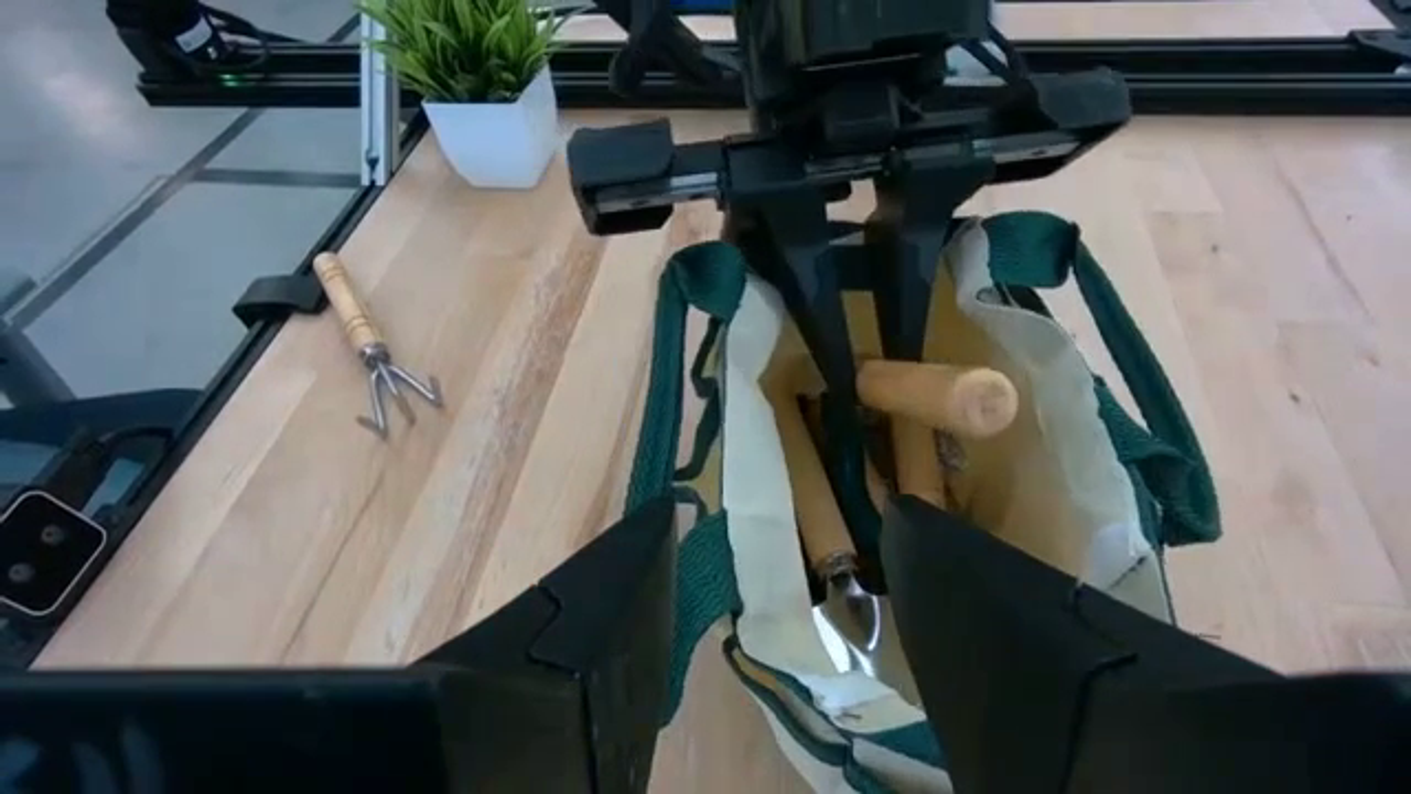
true width of the wooden tool handle at 957,398 (mm) = 17
measured depth of the bag (mm) = 180
Euclidean the wooden tool handle at 957,398–the bag at 1090,477 (mm) = 38
